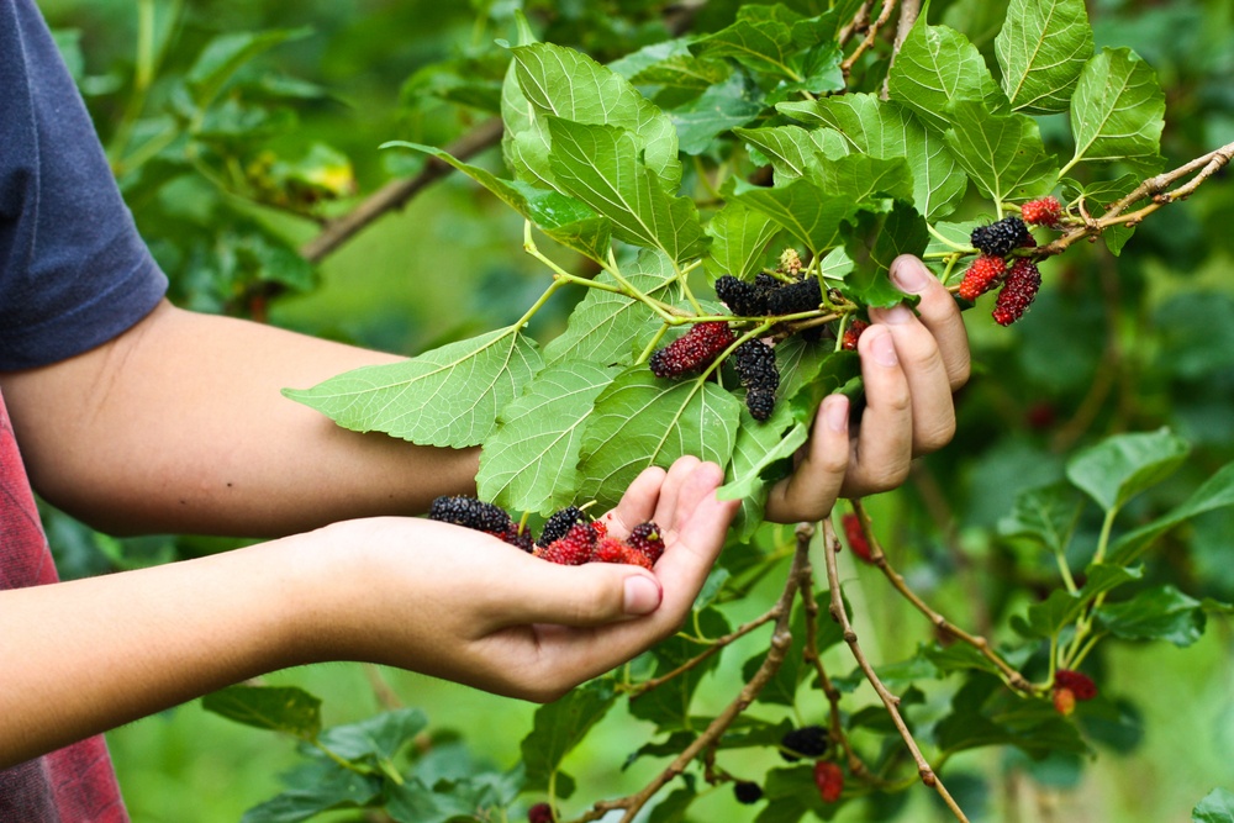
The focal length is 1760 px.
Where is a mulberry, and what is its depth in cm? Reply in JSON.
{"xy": [691, 349], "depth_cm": 50.9}
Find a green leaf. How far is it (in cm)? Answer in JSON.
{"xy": [431, 390], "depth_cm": 54.0}
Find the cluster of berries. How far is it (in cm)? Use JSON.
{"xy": [557, 533], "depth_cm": 51.2}
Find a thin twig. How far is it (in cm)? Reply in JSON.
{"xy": [822, 671], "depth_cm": 58.9}
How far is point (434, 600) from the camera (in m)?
0.475
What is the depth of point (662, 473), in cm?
51.0
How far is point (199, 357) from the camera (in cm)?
61.5
